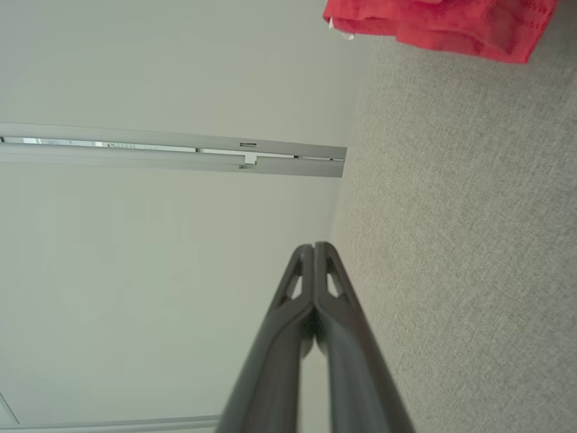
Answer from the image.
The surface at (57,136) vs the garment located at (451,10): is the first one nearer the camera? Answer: no
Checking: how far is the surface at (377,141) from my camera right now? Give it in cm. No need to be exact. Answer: 32 cm
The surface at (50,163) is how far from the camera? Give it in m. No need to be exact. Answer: 0.64 m
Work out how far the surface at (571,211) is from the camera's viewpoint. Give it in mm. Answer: 131 mm
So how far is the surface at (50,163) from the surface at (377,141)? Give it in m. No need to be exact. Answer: 0.60 m
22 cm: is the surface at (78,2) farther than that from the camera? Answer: yes
